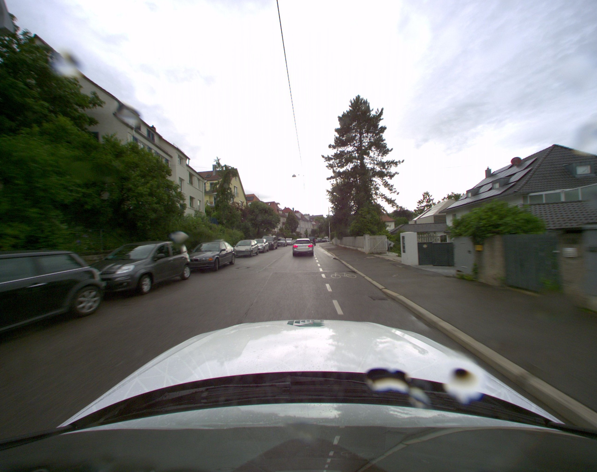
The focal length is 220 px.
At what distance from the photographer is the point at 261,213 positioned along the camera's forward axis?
43.6 metres

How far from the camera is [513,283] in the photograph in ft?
17.0

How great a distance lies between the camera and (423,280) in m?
6.88

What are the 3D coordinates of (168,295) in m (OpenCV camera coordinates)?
(-3.63, 1.64, 6.36)

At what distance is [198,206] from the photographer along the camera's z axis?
101ft

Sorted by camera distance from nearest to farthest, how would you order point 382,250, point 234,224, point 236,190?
point 382,250 → point 234,224 → point 236,190

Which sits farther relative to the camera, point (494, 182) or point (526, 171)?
point (494, 182)

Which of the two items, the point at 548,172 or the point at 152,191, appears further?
the point at 548,172

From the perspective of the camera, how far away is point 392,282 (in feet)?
22.8

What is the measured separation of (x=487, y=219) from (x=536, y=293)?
6.42 ft

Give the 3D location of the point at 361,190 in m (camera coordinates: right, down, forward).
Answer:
(6.55, -4.67, 23.04)

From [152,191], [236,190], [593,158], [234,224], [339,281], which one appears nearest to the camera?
[339,281]

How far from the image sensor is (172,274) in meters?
8.10

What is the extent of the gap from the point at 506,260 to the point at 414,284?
2162mm

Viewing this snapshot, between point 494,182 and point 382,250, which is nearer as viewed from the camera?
point 382,250

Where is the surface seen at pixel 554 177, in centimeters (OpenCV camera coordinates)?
(2162, -485, 1846)

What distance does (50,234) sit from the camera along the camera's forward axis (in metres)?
7.47

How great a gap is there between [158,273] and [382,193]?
24.9 m

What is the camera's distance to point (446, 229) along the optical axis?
7.21 metres

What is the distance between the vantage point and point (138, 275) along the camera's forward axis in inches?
254

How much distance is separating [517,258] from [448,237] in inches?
86.8

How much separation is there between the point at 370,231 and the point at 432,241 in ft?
36.6

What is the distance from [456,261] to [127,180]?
50.3 feet
